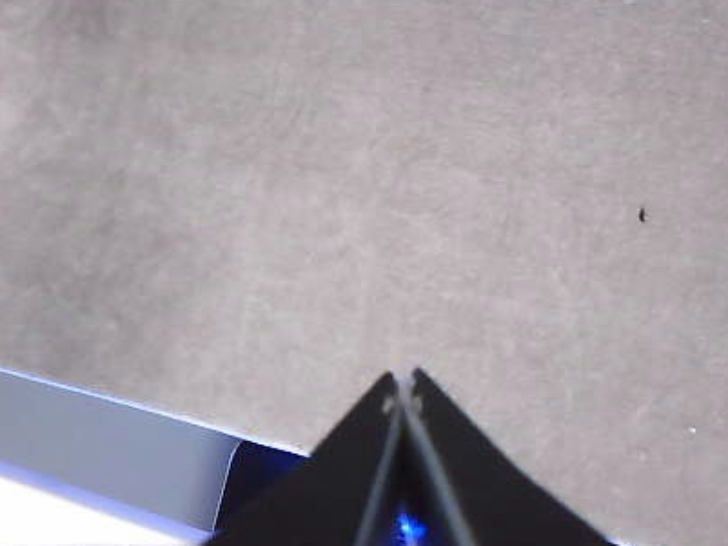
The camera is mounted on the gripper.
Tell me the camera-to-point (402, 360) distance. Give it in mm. 360
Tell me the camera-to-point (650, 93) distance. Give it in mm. 332
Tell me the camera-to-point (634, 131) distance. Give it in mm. 333
